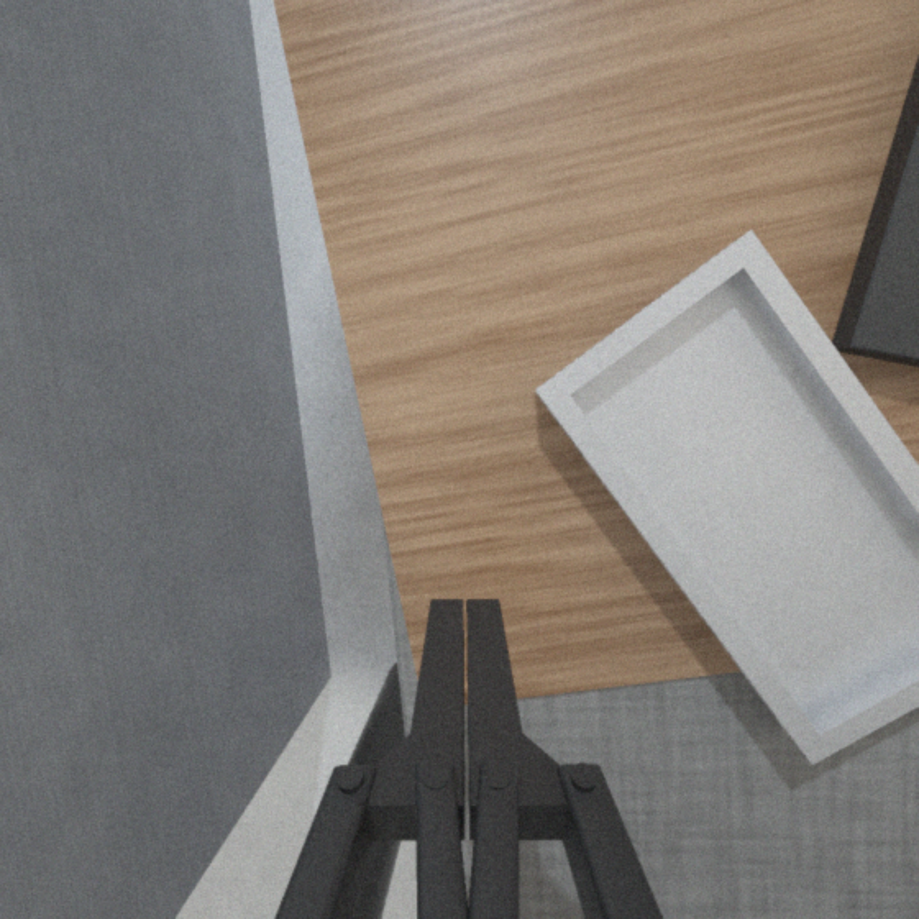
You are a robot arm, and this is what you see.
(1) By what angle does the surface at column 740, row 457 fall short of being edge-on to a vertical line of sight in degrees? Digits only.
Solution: 90
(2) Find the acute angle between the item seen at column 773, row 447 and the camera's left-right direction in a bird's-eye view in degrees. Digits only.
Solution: 53
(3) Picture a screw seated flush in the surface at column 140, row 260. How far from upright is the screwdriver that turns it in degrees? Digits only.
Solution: 90
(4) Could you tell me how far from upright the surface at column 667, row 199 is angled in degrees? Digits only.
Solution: 90
